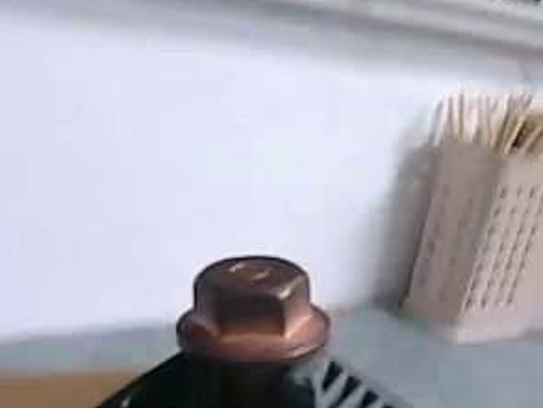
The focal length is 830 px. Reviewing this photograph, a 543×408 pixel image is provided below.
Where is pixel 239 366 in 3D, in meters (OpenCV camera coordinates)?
(-0.004, 0.023, 0.118)

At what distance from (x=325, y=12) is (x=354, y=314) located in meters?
0.248

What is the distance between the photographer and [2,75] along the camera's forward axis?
1.523 ft

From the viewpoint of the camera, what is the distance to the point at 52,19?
46.7cm

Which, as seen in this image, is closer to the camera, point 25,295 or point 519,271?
point 25,295

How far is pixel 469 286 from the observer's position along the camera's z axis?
63.3 centimetres

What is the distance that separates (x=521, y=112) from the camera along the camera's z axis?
25.33 inches

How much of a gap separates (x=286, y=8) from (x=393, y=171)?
0.568 feet

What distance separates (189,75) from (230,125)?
0.048 meters

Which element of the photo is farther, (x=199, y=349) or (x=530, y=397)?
(x=530, y=397)

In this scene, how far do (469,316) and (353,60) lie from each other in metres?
0.219

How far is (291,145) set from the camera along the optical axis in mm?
592

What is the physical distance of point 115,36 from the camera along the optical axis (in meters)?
0.490

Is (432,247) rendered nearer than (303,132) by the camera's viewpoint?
No

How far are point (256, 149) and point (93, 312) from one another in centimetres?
15.5

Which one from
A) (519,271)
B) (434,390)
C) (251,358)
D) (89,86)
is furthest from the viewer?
(519,271)

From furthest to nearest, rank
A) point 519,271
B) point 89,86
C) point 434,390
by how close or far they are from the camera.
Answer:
point 519,271
point 434,390
point 89,86

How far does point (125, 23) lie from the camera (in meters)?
0.490

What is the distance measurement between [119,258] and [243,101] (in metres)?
0.132

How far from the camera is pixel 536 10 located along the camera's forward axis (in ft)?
2.024

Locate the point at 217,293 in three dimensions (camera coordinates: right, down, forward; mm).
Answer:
(-8, 13, 121)

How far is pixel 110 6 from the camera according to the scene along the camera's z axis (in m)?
0.481

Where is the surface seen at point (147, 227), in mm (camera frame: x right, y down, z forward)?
(-82, 15, 551)
